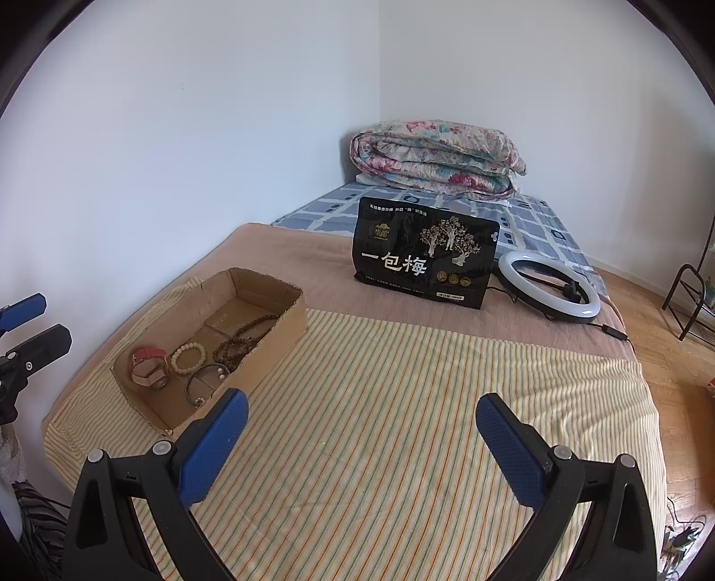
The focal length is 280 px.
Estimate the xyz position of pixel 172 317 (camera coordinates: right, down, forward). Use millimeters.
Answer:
(-277, 10, 341)

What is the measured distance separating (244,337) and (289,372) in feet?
0.306

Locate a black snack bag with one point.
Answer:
[425,255]

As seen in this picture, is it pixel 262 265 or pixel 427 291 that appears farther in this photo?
pixel 262 265

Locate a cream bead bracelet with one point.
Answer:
[189,358]

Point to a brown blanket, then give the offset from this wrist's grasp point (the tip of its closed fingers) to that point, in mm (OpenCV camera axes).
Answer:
[291, 255], offset (-150, -158, 453)

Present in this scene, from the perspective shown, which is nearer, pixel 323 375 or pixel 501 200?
pixel 323 375

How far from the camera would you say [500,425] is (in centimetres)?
7.7

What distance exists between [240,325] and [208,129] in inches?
19.14

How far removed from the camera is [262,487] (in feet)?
0.715

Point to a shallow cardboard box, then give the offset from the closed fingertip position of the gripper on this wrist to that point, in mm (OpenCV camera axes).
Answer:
(277, 344), offset (-102, 5, 199)

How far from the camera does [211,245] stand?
0.609 metres

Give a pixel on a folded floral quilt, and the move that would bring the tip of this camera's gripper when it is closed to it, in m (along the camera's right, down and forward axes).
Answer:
[438,157], offset (0.323, -0.665, 0.835)

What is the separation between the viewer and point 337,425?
27.7cm

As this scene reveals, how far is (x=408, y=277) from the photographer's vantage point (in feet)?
1.474

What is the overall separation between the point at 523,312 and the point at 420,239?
0.741ft

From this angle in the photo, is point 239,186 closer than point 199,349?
No

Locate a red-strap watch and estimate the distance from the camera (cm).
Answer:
(150,362), 28.1 cm

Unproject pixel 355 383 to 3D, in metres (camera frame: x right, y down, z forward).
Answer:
(-0.005, 0.087, 0.323)

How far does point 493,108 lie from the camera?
3.436 feet

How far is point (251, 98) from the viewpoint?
538mm

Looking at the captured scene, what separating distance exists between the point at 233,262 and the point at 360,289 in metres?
0.300

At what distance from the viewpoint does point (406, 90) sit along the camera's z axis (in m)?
1.161
